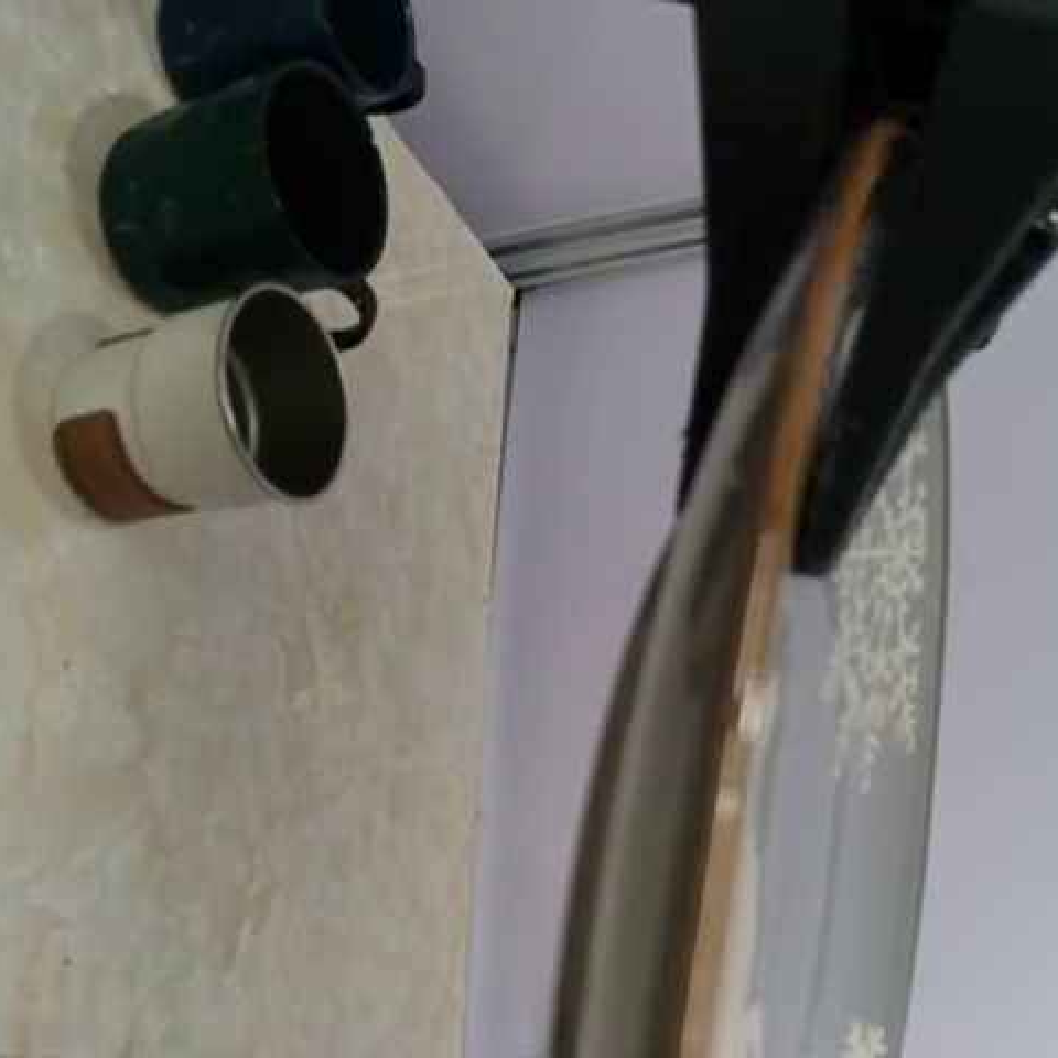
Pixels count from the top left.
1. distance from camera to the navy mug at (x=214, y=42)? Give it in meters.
0.439 meters
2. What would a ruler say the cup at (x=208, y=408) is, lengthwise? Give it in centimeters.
10.6 centimeters
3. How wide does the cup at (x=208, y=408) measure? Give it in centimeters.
6.7 centimeters
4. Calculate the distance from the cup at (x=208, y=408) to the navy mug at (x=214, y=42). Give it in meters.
0.192 meters
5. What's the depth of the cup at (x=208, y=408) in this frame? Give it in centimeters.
34.8 centimeters
